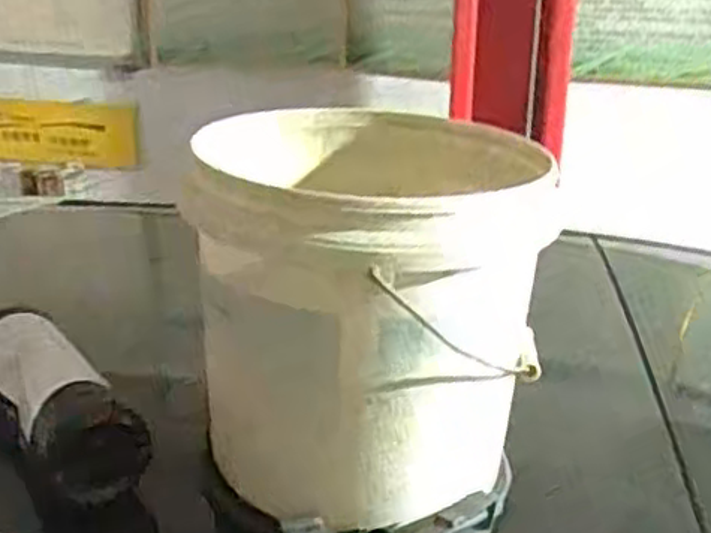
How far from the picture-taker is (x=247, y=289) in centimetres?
61.4

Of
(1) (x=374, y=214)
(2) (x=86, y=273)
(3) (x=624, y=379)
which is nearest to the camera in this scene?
(1) (x=374, y=214)

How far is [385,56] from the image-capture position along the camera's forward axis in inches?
112.73

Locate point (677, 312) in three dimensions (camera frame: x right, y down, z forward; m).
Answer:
(0.771, 0.109, 2.245)

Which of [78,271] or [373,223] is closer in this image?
[373,223]

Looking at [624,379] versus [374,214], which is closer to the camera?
[374,214]

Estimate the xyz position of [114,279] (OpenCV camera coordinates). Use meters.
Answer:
(-0.411, 0.022, 1.616)

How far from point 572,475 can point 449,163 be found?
1286 mm

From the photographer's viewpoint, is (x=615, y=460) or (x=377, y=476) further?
(x=615, y=460)

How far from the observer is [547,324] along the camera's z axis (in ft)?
5.829

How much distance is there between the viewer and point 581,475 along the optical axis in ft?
6.348

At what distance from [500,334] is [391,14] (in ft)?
7.499

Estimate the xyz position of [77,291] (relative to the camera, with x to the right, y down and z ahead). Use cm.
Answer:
(-48.4, 4.3, 164.7)

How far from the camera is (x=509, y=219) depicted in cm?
60.4

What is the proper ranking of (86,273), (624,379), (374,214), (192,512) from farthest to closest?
(624,379) → (86,273) → (192,512) → (374,214)

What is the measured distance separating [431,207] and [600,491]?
5.093 ft

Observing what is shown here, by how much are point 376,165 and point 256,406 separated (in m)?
0.228

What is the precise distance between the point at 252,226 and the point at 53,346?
291 millimetres

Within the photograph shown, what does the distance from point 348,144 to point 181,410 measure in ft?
0.873

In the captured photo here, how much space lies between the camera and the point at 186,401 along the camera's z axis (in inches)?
31.42

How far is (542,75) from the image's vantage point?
103.62 inches

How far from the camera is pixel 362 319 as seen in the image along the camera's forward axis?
1.965 feet

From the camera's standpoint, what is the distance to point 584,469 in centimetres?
193.2
